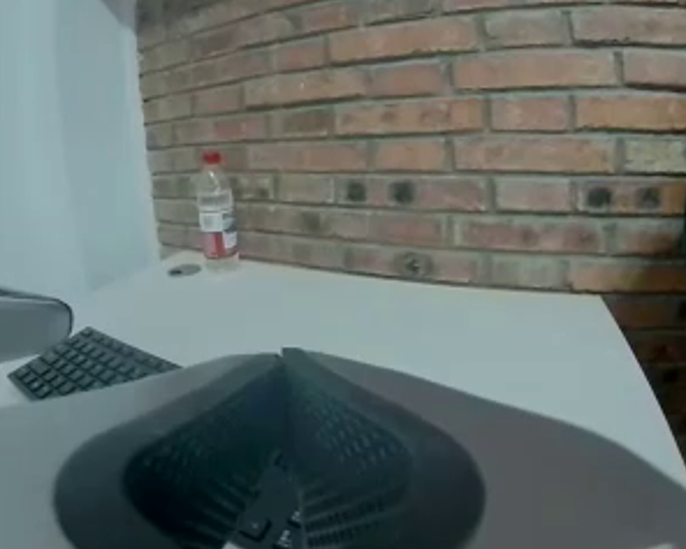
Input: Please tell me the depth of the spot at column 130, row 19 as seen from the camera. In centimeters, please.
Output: 56.4 cm
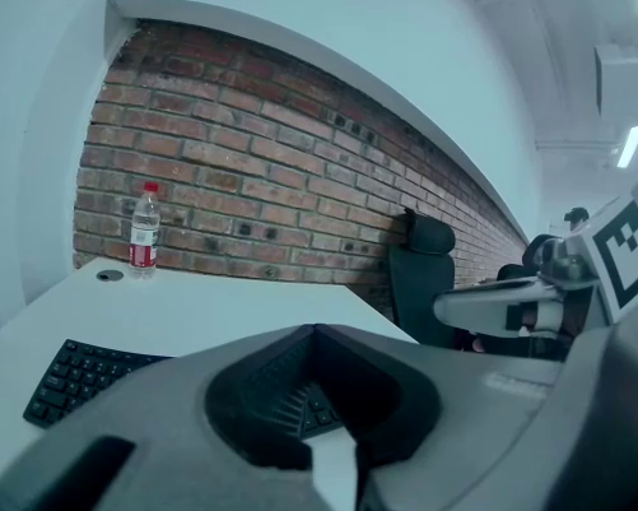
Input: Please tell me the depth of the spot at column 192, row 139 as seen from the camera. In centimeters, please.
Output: 38.5 cm
